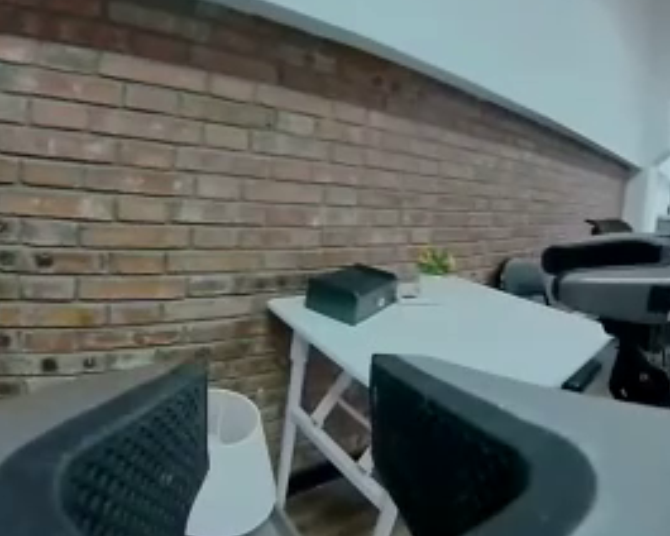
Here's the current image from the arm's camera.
Input: Work out how far the spot at [501, 302] is from the camera's viewpoint. Use mm. No need to be exact.
Output: 1216 millimeters
Input: Has the spot at [211, 304] got more than 500 millimeters of space between it and the camera? (yes/no)
Output: Yes
Input: What's the z-distance of the spot at [130, 494] from the camera, in mm? No need to be exact.
Output: 85 millimeters
